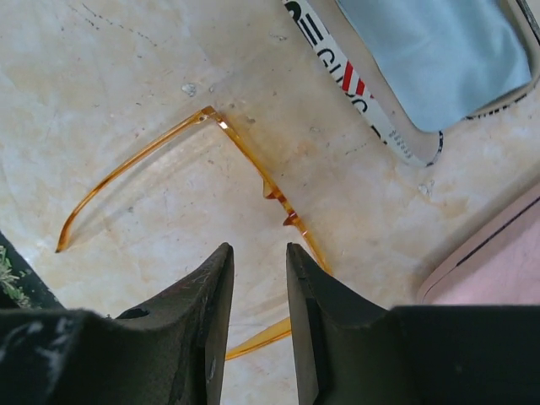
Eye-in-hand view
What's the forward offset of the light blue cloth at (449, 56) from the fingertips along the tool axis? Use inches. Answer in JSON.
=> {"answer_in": 4.2}
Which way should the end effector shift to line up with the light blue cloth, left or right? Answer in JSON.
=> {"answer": "right"}
